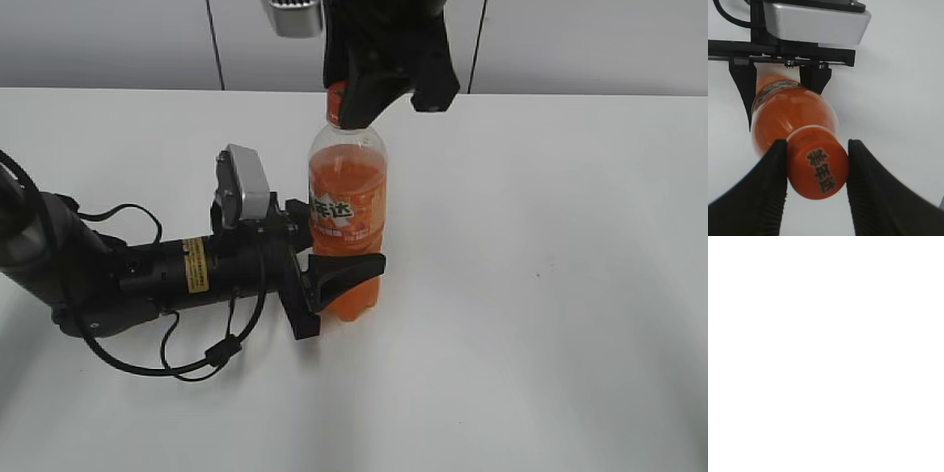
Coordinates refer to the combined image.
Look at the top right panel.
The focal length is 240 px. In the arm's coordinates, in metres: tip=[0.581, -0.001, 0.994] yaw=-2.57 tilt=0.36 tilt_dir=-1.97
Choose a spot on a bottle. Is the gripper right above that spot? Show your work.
Bottle: pixel (790, 115)
Where the gripper would land: (818, 159)
Gap right in the picture: about -0.009 m
Gap up in the picture: about 0.016 m
Picture right, in the arm's axes = (cos(yaw), sin(yaw)) = (cos(-2.57), sin(-2.57)) = (-0.841, -0.541)
Picture up, in the arm's axes = (-sin(yaw), cos(yaw)) = (0.541, -0.841)
Move = gap right * picture right + gap up * picture up = -0.009 * (-0.841, -0.541) + 0.016 * (0.541, -0.841) = (0.016, -0.009) m
Target = tip + move = (0.581, -0.001) + (0.016, -0.009) = (0.597, -0.010) m
Distance to move = sqrt(0.016^2 + (-0.009)^2) = 0.018 m
Lined up (within 0.02 m)? 0.018 < 0.02, so yes
